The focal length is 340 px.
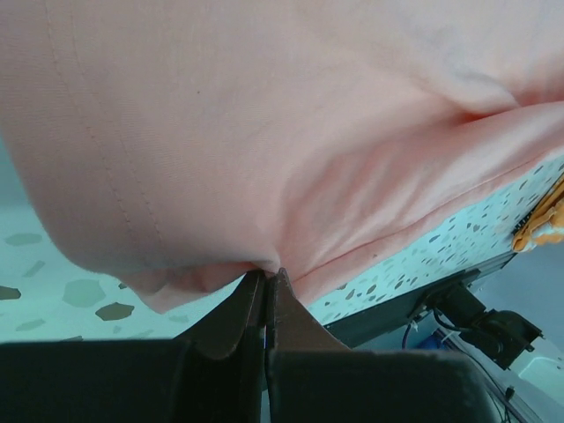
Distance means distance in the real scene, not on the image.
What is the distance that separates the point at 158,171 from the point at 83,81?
0.124 ft

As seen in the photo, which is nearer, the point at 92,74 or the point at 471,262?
the point at 92,74

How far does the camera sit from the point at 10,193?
4.77 inches

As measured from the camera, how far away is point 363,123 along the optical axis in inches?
7.37

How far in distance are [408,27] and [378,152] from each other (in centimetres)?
6.7

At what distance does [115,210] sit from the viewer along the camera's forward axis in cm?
12.5

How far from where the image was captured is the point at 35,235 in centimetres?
13.7

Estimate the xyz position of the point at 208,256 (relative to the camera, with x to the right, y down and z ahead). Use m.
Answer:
(-0.033, 0.017, 0.142)

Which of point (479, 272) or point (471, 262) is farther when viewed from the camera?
point (479, 272)

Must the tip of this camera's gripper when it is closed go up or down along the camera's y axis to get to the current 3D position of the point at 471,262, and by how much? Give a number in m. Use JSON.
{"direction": "down", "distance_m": 0.063}

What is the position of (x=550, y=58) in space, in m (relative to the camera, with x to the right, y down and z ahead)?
(0.200, -0.119, 0.259)

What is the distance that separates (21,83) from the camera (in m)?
0.098

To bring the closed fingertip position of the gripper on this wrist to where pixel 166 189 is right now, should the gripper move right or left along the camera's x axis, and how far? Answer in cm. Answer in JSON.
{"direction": "left", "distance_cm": 3.9}

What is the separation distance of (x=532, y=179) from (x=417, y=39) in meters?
0.412

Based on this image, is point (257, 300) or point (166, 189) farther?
point (166, 189)

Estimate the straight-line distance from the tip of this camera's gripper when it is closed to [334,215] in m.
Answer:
0.060

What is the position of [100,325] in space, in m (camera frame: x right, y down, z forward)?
(-0.108, 0.064, 0.197)

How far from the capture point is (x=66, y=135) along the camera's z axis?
10.9cm

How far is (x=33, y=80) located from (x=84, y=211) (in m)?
0.043

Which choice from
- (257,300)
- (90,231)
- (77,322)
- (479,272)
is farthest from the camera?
(479,272)

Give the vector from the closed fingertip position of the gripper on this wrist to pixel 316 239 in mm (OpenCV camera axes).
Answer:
(24, -11, 39)

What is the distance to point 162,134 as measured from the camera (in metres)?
0.127

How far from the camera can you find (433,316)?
74.3 cm

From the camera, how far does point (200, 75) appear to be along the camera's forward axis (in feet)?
0.411

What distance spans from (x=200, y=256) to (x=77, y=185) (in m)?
0.052

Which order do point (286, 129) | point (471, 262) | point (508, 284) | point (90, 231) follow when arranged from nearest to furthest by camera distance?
point (90, 231), point (286, 129), point (471, 262), point (508, 284)

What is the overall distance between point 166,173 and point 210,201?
0.022 m
